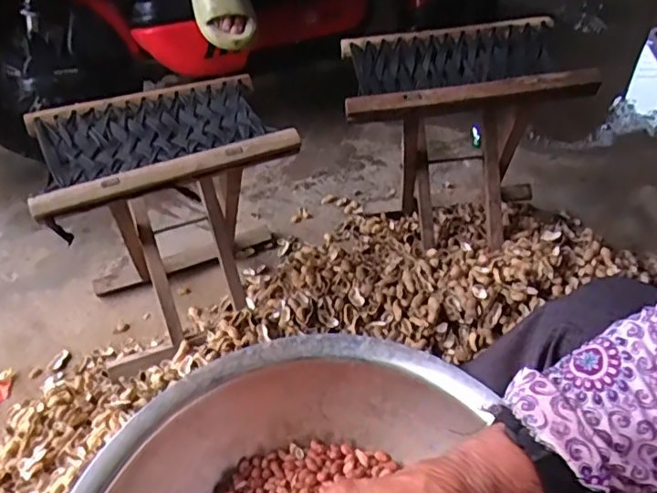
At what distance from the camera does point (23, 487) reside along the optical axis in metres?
0.656

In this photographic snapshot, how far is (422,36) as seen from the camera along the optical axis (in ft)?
2.635

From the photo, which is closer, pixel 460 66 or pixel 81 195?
pixel 81 195

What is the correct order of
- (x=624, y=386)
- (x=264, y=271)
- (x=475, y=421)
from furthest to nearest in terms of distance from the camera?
(x=264, y=271) > (x=475, y=421) > (x=624, y=386)

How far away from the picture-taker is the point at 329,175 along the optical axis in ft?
3.781

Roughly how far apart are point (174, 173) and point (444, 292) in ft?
1.366

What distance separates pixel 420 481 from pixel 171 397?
0.365m

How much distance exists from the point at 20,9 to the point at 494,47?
0.824 metres

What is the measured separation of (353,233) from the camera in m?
1.031

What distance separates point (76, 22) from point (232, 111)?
1.757ft

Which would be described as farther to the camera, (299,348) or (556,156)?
(556,156)

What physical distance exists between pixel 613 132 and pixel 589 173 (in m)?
0.109

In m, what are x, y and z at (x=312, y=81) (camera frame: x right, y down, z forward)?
(-0.032, -0.331, 1.126)

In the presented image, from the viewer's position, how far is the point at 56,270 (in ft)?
3.263

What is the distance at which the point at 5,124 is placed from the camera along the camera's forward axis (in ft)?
3.575

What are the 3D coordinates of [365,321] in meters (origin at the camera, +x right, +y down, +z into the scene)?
(0.054, 0.111, 0.823)

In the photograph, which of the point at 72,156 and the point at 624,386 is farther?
the point at 72,156

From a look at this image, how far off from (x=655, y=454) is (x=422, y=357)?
0.929 feet

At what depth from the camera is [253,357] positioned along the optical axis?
616 mm

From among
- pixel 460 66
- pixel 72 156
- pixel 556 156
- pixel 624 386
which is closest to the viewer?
pixel 624 386

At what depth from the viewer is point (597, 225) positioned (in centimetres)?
99.8

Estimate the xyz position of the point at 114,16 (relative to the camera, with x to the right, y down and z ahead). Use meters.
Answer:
(-0.411, -0.441, 1.076)

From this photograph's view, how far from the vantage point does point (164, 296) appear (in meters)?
0.818
